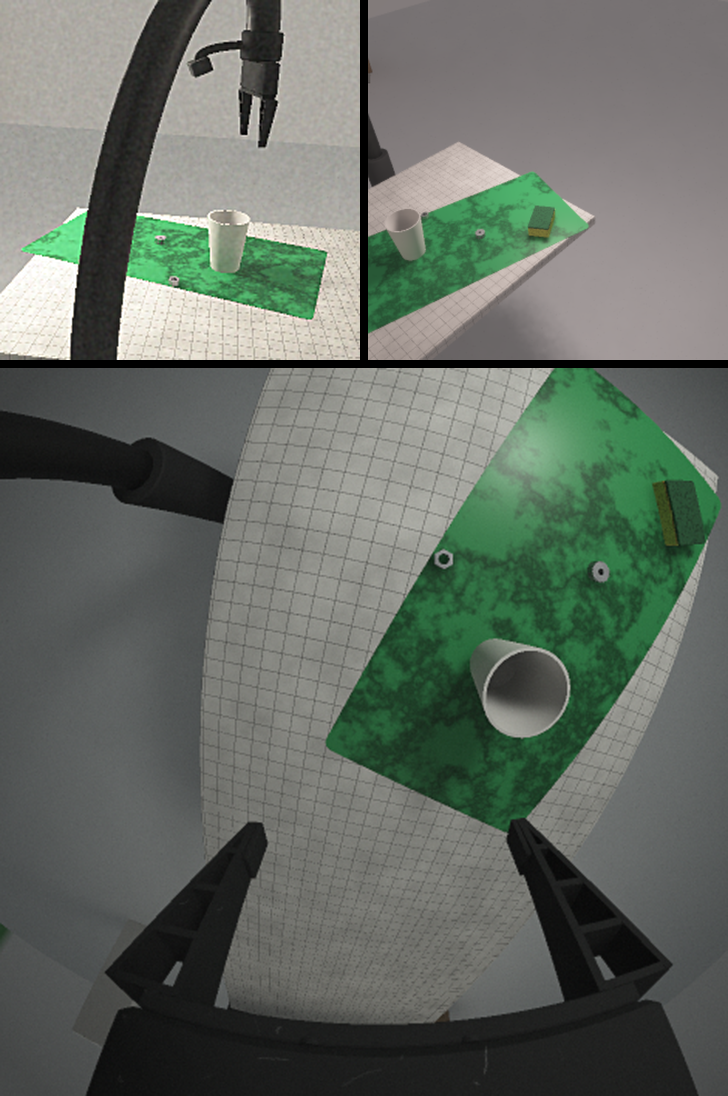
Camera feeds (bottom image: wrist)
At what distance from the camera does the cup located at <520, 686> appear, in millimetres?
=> around 385 mm
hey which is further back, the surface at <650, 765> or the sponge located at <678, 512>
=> the surface at <650, 765>
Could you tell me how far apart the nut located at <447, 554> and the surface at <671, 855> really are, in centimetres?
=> around 208.6 cm
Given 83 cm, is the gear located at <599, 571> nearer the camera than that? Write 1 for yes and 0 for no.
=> 1
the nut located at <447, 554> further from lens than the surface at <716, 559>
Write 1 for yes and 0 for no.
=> 0
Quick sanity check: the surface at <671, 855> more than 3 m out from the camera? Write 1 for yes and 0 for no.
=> 0
